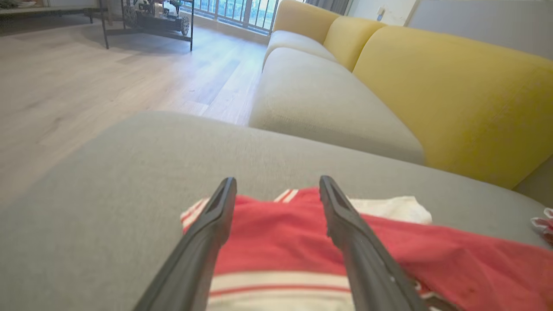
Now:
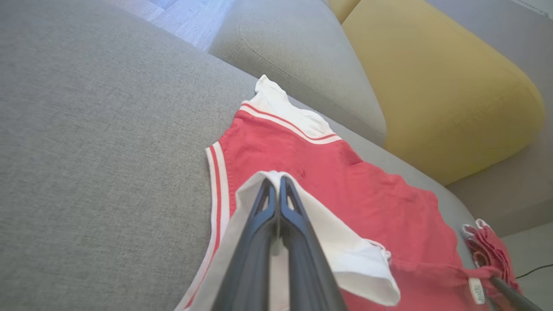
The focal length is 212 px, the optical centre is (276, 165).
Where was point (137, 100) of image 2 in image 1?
[213, 167]
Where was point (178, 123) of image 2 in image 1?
[241, 176]
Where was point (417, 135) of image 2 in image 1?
[456, 144]
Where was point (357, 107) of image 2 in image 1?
[384, 135]
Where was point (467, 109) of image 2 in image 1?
[495, 106]
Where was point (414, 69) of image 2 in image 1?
[430, 87]
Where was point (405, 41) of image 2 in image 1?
[414, 67]
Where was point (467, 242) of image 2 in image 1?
[544, 236]
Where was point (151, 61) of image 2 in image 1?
[216, 142]
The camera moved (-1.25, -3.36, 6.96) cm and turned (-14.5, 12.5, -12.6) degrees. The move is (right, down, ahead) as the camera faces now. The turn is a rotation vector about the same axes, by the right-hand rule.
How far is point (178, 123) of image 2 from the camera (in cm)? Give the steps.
Same point in image 1: (241, 176)
Lens distortion: small
Without the rotation = (241, 176) rotated by (14.5, -12.5, 12.6) degrees = (194, 107)
Shift in x = 194 - 178 = 16 px
Pixels from centre = 194 - 276 = -82 px
Depth = (focal length · move right - pixels from centre · move ahead) / shift = (212 · (-1.25) - (-82) · 6.96) / 16 = (-265 - (-570.72)) / 16 = 305.72 / 16 = 19.1 cm
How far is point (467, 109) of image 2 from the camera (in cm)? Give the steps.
Same point in image 1: (495, 106)
Lens distortion: too large to triangulate
Estimated depth ≈ 54.3 cm
